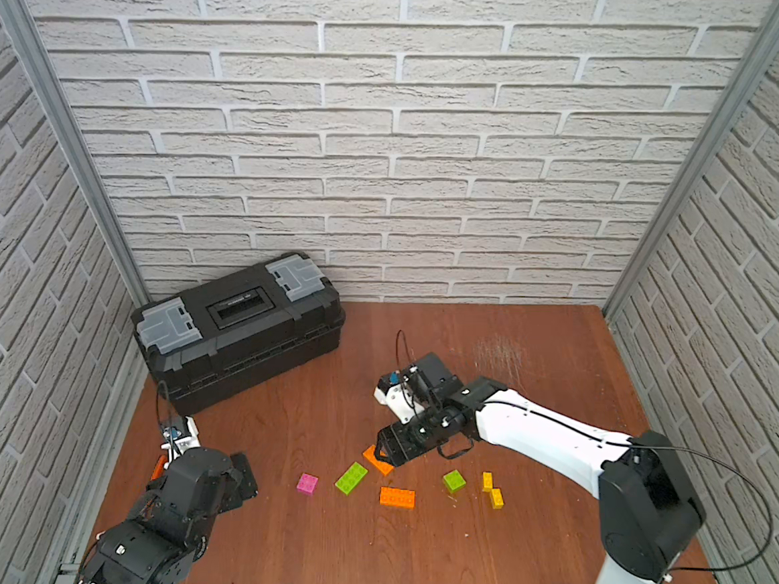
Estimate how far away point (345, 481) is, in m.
0.934
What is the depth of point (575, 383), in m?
1.095
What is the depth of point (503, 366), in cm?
112.9
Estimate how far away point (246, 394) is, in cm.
106.9
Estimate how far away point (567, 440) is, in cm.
54.2
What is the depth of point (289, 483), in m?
0.938
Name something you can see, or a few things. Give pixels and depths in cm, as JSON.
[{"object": "green square lego brick", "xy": [454, 481], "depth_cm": 92.7}, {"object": "black plastic toolbox", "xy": [205, 355], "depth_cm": 92.6}]
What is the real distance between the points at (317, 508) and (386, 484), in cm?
13.8
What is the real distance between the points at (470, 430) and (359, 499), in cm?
34.7
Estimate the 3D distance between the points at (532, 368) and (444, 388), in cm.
49.2
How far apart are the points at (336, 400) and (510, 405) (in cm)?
51.7
